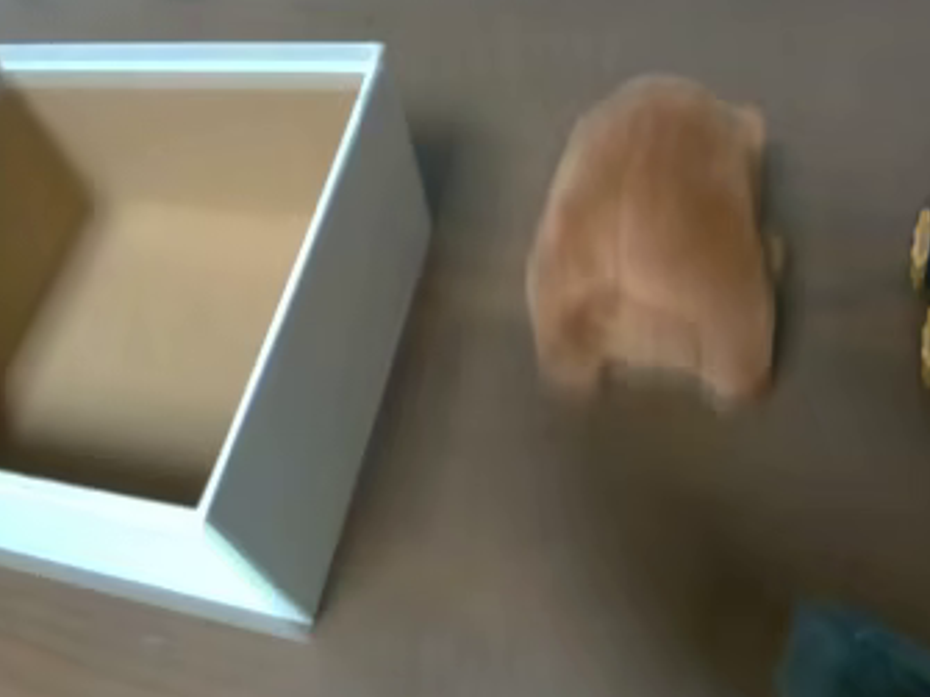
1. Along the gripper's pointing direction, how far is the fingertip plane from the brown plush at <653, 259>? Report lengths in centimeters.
I'd say 19.6 centimeters.
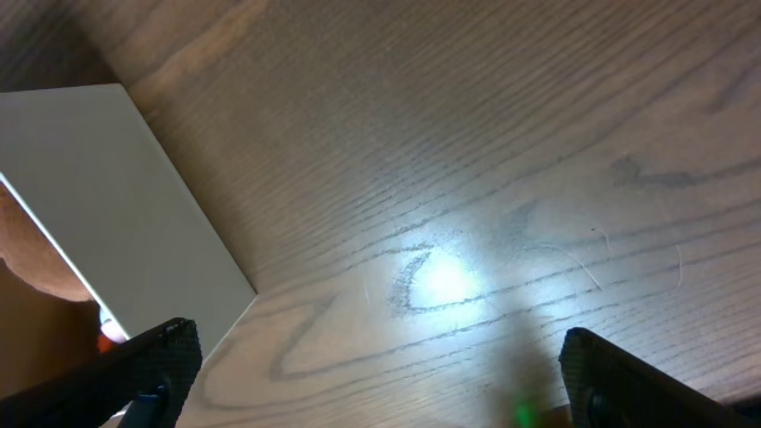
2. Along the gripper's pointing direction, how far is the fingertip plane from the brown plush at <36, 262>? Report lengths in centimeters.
I'd say 11.5 centimeters.
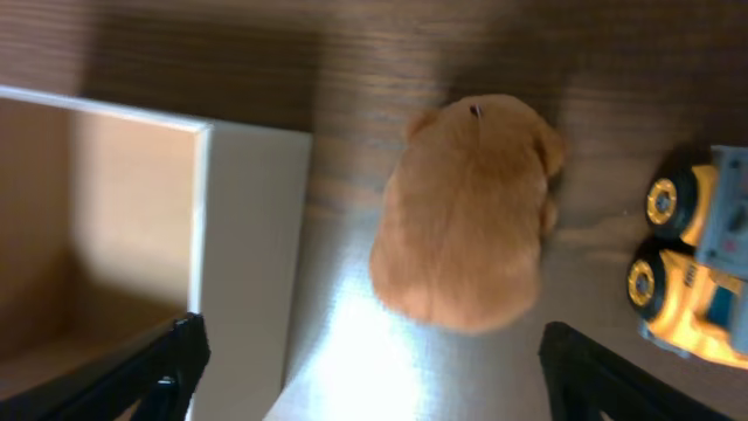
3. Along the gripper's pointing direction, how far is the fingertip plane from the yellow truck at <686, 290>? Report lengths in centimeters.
I'd say 6.2 centimeters.
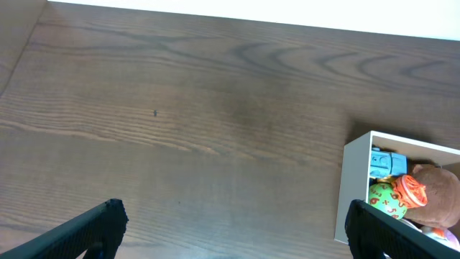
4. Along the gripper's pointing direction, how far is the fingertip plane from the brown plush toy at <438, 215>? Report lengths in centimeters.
I'd say 20.2 centimeters.
